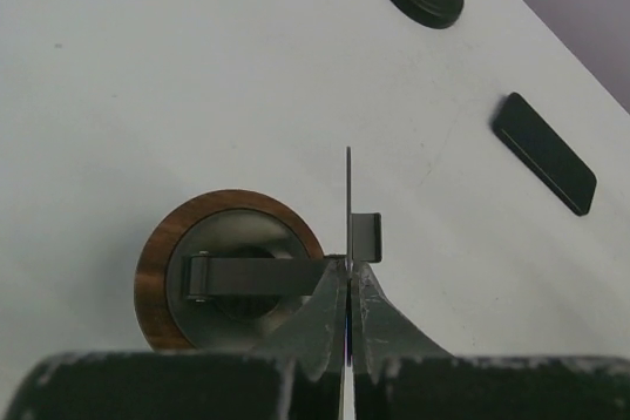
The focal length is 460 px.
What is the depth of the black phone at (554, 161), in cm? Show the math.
True span ≈ 14.7 cm
Opposite edges: (501, 108), (592, 199)
Span in the image = √((592 − 501)² + (199 − 108)²) = 129 px
Distance from the camera = focal length × true span ÷ span in the image = 460 × 14.7 ÷ 129 = 52.4 cm
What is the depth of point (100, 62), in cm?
29.5
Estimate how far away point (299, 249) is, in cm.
21.5
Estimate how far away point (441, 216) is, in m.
0.393
